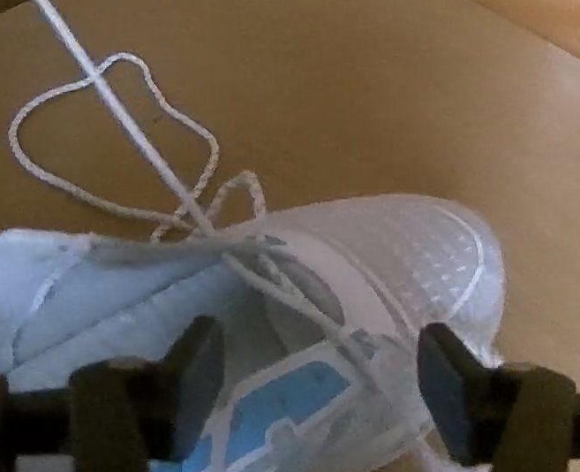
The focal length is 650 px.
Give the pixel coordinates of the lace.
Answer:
(57,15)

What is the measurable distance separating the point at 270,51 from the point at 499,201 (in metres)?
0.167

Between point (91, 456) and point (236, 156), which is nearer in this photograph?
point (91, 456)

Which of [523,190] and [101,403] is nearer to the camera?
[101,403]

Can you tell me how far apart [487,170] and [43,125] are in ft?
0.789

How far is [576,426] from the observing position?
8.3 cm

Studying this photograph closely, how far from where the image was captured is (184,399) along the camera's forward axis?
99mm

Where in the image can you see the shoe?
(322, 307)

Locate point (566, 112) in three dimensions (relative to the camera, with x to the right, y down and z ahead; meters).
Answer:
(0.168, -0.073, 0.372)

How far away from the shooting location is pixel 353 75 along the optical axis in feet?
1.247

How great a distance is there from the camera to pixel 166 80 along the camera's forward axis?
0.369 m

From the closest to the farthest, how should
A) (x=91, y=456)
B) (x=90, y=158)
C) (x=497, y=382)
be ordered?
(x=91, y=456)
(x=497, y=382)
(x=90, y=158)

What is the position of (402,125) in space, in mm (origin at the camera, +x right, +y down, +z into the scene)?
(61, -60, 354)

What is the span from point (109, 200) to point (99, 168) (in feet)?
0.077

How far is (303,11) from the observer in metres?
0.423

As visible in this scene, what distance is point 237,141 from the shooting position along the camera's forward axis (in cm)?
33.7

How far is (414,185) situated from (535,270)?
0.074m

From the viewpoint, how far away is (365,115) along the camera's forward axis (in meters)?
0.358

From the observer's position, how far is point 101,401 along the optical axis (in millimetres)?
84
